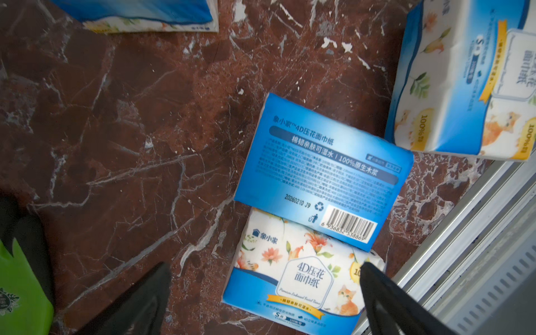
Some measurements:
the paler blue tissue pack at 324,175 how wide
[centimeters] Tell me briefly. The paler blue tissue pack at 324,175: about 8 centimeters.
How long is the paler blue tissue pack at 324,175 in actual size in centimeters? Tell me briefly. Maybe 13 centimeters.
